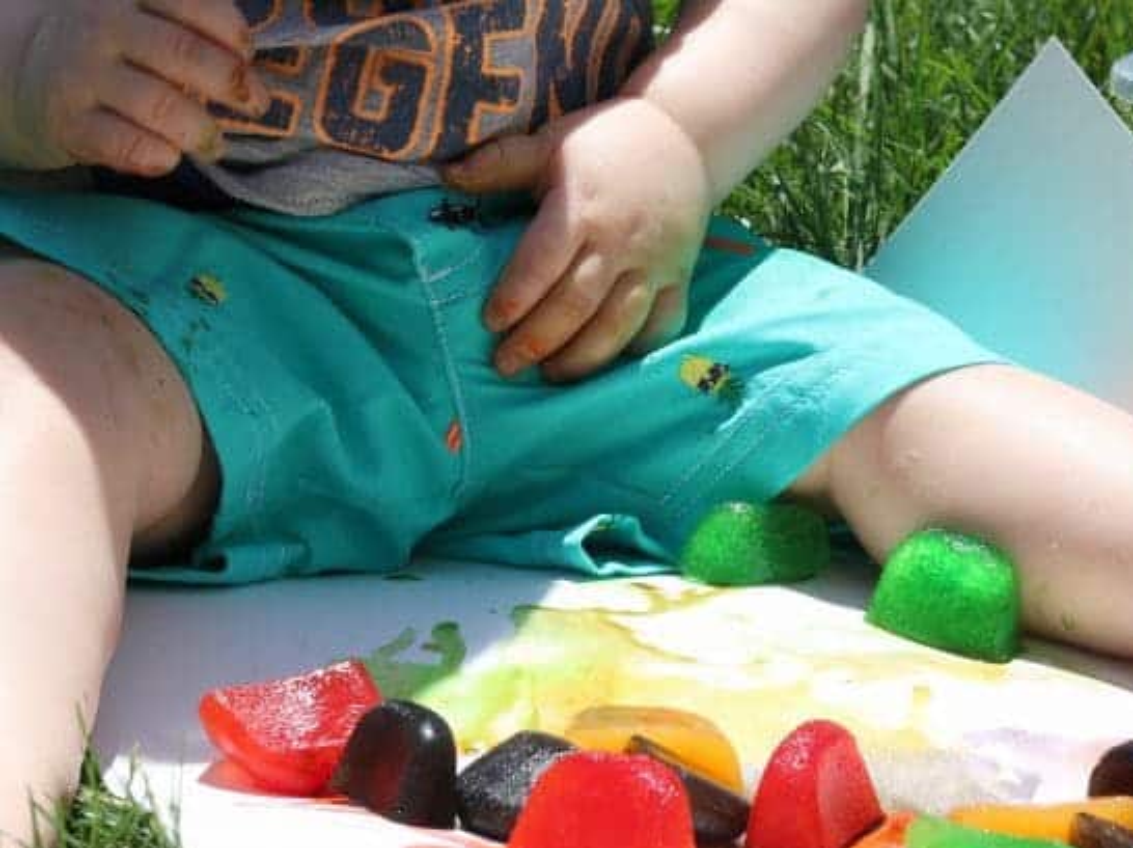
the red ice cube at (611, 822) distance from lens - 1.18m
